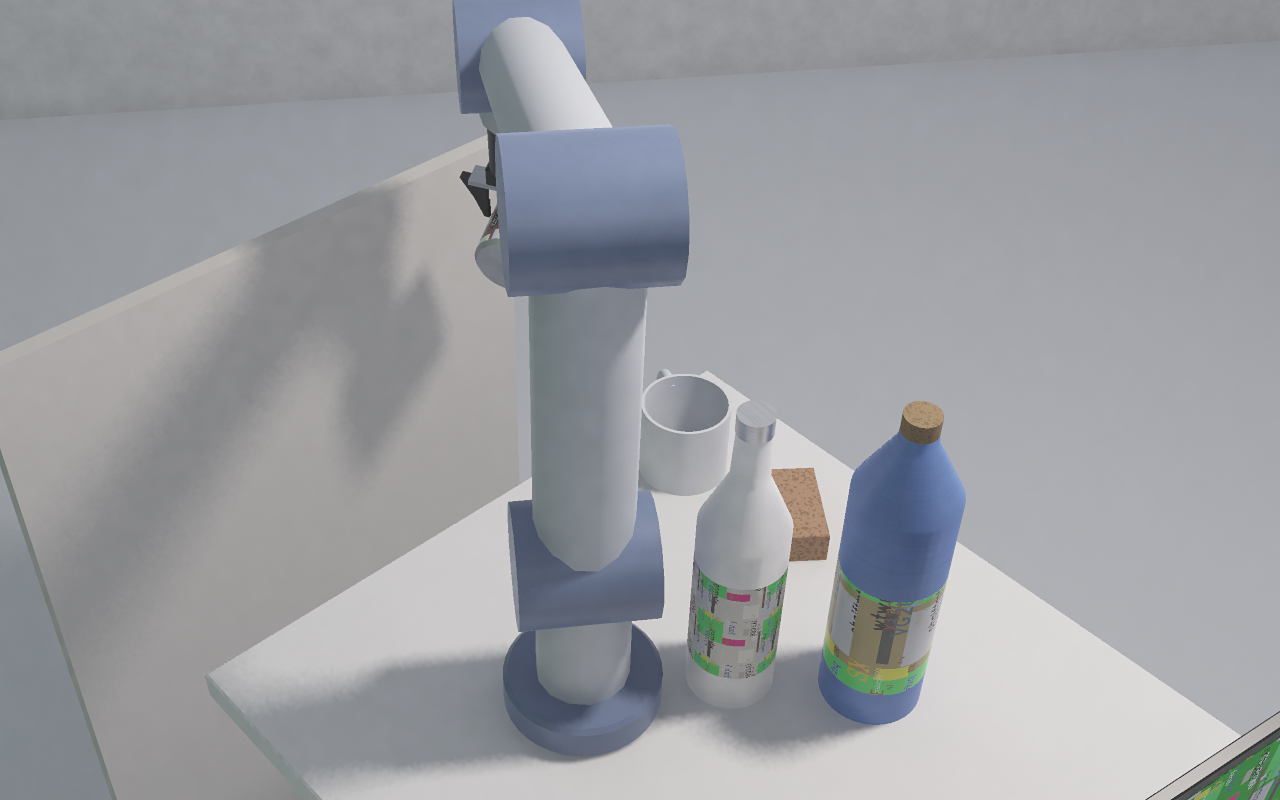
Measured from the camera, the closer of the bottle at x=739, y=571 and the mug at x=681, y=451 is the bottle.
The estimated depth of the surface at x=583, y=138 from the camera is 0.9 m.
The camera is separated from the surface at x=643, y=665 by 1.3 m.
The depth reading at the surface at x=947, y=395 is 2.9 m.
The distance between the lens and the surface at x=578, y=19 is 1.4 m.
